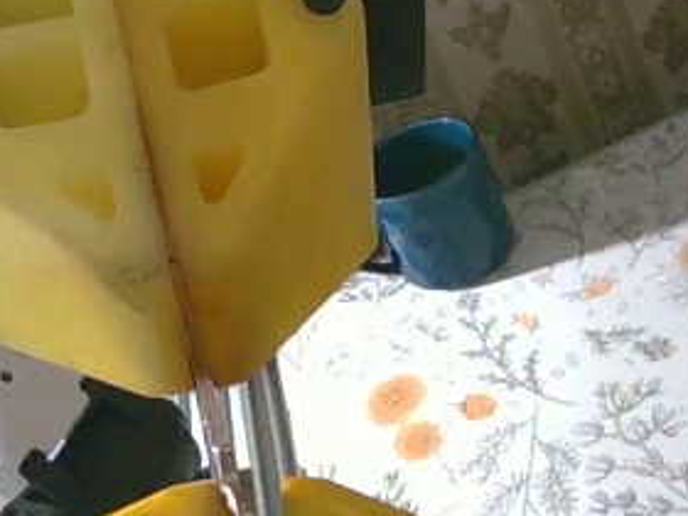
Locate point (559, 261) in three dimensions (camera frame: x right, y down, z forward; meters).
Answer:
(0.135, 0.001, 0.630)

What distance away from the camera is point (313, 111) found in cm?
9.3

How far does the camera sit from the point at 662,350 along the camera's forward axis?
21.25 inches

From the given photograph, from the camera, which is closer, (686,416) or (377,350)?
(686,416)

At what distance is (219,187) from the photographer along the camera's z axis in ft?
0.29

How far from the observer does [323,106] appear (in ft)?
0.31

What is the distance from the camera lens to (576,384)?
1.790 feet

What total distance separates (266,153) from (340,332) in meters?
0.58

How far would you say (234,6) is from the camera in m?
0.10

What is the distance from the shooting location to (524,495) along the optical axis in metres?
0.50

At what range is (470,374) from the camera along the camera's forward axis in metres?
0.58

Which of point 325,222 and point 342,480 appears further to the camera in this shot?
point 342,480

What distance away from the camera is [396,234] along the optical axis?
63.2 cm

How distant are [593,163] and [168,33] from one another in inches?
24.93

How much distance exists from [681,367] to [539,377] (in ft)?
0.25

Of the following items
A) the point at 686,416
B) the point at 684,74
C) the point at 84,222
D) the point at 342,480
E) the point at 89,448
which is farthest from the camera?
the point at 684,74

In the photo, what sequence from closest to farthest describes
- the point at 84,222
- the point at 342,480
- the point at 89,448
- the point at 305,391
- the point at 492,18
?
the point at 84,222 → the point at 89,448 → the point at 342,480 → the point at 305,391 → the point at 492,18

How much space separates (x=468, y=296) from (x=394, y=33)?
48.7 cm

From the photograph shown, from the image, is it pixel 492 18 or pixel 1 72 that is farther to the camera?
pixel 492 18

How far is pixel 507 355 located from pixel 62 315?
50.9cm

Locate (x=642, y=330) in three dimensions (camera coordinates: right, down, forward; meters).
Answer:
(0.163, 0.039, 0.557)

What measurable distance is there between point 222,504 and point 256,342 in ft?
0.05

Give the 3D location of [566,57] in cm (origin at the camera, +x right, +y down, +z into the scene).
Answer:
(17.0, -15.5, 74.8)
